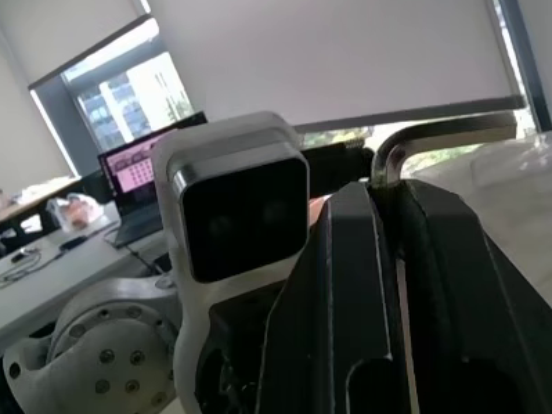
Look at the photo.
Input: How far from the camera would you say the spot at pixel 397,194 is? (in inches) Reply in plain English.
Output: Seen from the camera, the spot at pixel 397,194 lies at a depth of 3.6 inches.
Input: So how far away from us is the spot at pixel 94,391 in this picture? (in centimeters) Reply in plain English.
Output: The camera sees the spot at pixel 94,391 at a depth of 23.5 centimeters.
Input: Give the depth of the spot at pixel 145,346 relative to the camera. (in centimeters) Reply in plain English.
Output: The depth of the spot at pixel 145,346 is 24.0 centimeters.
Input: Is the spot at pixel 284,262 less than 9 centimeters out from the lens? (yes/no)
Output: no
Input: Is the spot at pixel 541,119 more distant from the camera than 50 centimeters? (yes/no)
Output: yes
